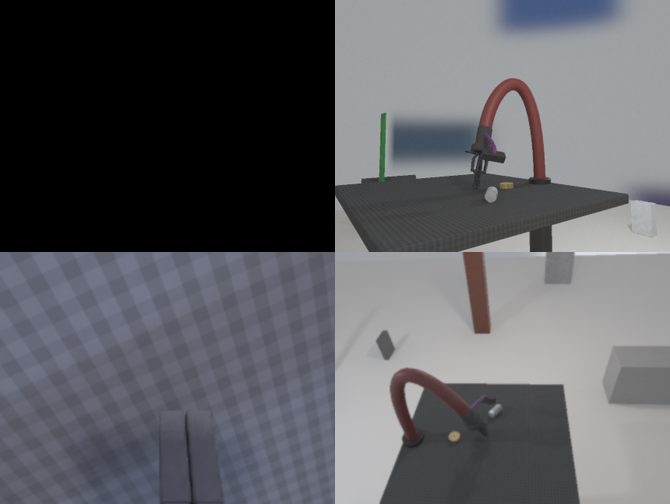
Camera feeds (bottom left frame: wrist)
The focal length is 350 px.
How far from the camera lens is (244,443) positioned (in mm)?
170

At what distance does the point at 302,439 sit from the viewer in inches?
7.02

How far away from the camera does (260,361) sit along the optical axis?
0.145m

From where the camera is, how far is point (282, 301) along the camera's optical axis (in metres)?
0.132

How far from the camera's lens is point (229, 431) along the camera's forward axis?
16.3cm

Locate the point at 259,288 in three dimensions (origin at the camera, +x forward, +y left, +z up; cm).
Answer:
(12.6, -3.3, 3.2)

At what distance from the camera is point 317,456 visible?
0.619ft

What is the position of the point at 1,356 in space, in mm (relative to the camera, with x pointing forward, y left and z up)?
(115, 56, 7)

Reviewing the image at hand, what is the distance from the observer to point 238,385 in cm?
14.9

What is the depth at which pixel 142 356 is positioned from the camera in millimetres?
130

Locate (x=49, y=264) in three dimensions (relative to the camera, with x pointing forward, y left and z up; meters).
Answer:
(0.103, 0.036, 0.034)

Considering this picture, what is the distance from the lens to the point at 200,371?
14.0 cm
